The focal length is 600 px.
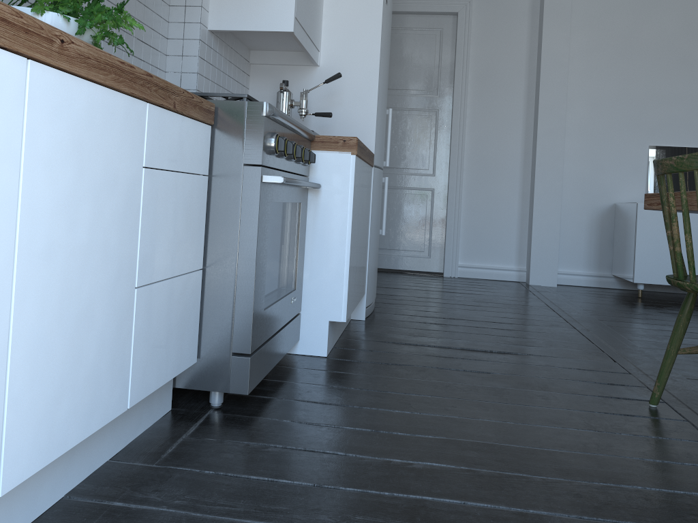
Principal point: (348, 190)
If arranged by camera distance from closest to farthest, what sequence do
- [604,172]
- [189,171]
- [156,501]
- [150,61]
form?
[156,501] → [189,171] → [150,61] → [604,172]

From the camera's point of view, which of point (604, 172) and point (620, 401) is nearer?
point (620, 401)

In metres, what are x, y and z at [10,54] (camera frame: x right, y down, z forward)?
(-0.50, -0.20, 0.88)

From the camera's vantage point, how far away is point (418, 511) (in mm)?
1223

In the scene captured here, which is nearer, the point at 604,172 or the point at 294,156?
the point at 294,156

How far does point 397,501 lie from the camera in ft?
4.13

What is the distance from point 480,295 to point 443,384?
7.38 feet

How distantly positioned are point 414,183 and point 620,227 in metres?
1.76

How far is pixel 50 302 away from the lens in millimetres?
1011

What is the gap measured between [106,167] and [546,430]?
1382mm

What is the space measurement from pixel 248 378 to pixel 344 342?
100cm

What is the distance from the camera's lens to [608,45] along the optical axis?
519cm

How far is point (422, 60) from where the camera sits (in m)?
5.44

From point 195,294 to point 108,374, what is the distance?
0.46 meters

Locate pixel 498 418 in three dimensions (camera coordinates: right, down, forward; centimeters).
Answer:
(45, 68, 179)

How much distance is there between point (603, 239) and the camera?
16.9 ft

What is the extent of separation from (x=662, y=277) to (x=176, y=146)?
13.9ft

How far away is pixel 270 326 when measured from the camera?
190 centimetres

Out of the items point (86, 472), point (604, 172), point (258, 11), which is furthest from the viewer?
point (604, 172)

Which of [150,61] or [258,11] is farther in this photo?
[258,11]

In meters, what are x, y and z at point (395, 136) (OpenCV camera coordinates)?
(0.42, -0.49, 5.46)

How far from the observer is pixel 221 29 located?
260 centimetres

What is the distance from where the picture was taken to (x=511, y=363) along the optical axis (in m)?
2.43
